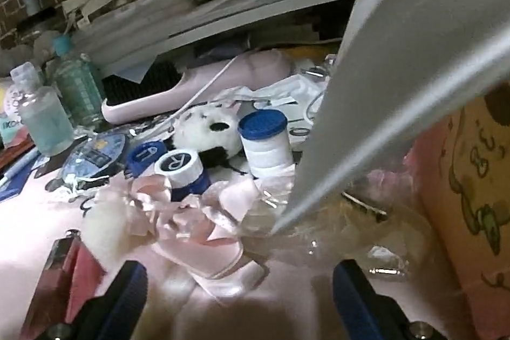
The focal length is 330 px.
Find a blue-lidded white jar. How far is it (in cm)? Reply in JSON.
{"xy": [264, 135], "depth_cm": 18.8}
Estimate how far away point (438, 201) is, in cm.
13.4
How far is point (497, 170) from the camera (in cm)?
8.8
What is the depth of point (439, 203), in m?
0.133
